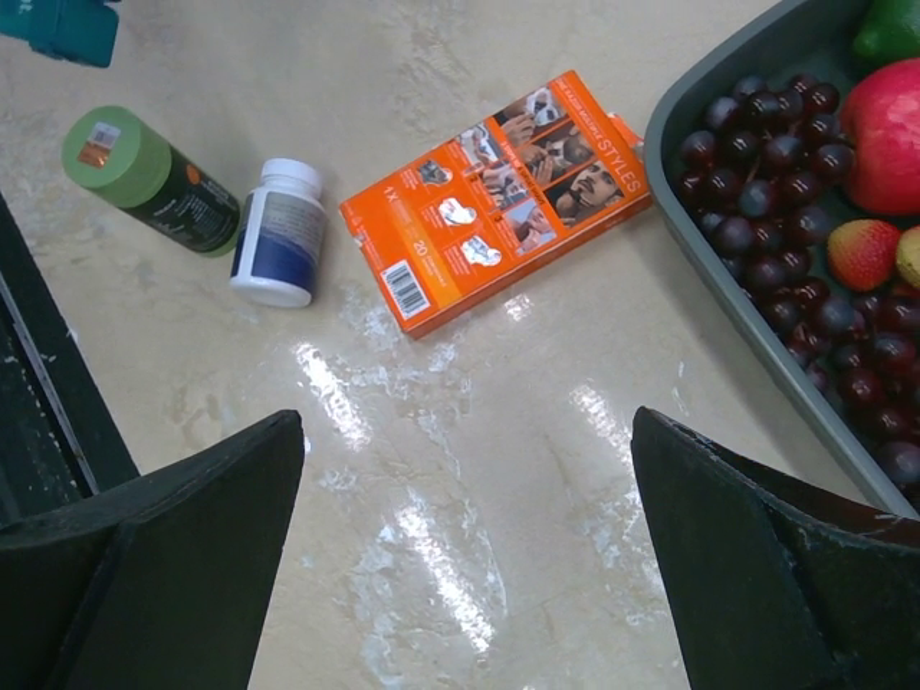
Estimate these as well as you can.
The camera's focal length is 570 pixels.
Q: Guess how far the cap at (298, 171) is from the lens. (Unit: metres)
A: approx. 0.357 m
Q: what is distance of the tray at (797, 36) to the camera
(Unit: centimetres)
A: approx. 32.0 cm
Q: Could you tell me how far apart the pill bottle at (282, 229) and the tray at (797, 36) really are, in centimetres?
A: approx. 32.0 cm
